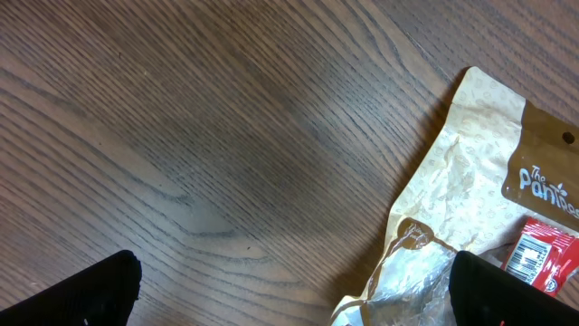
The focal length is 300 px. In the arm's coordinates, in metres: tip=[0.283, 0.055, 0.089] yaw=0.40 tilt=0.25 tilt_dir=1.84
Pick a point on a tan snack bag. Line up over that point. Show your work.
Tan snack bag: pixel (470, 199)
Where the gripper would land: (284, 182)
Error right in the image ≈ 0.126 m
Error up in the image ≈ -0.010 m
Image right, in the arm's axes = (cos(yaw), sin(yaw)) = (cos(0.40), sin(0.40)) = (0.921, 0.389)
Image up, in the arm's axes = (-sin(yaw), cos(yaw)) = (-0.389, 0.921)
Move = error right × image right + error up × image up = 0.126 × (0.921, 0.389) + (-0.010) × (-0.389, 0.921) = (0.120, 0.040) m
New position = tip + move = (0.283, 0.055) + (0.120, 0.040) = (0.403, 0.095) m
Length of the move = √(0.120² + 0.040²) = 0.126 m
Lined up before the move (within 0.02 m)? 0.126 ≥ 0.02, so no
